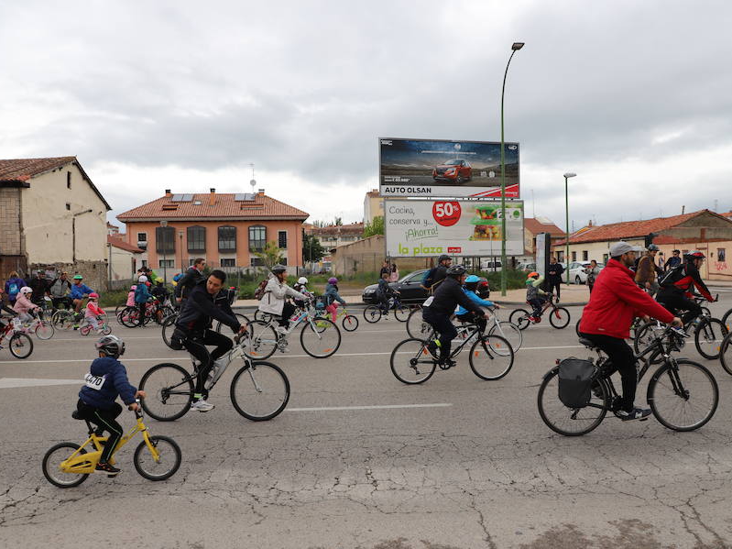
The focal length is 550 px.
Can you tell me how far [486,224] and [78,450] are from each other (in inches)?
1132

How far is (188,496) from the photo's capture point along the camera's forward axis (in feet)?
12.8

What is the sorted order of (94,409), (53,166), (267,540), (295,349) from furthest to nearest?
(53,166) > (295,349) > (94,409) > (267,540)

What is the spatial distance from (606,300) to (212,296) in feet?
13.3

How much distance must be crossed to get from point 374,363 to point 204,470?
190 inches

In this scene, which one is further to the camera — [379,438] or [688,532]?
[379,438]

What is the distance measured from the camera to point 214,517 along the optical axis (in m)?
3.60

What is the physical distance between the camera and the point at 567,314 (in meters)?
13.2

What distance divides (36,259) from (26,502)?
2891cm

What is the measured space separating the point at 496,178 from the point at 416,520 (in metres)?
31.0

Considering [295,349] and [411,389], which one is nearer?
[411,389]

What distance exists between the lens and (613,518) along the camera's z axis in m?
3.53

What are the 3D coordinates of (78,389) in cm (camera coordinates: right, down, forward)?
(-385, 153, 734)

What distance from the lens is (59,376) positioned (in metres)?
8.40

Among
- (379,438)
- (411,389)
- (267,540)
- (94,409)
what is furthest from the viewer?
(411,389)

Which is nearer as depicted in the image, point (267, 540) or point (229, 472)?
point (267, 540)

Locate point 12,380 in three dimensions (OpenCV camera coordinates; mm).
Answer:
(-5230, 1571, 8100)

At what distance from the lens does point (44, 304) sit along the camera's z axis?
58.2ft

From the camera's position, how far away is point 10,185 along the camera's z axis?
1080 inches

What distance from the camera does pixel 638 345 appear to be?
27.2 ft

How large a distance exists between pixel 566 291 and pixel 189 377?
83.4ft

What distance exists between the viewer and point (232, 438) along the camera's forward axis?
5211mm

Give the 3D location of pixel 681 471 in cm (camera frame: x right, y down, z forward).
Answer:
(242, 151, 427)
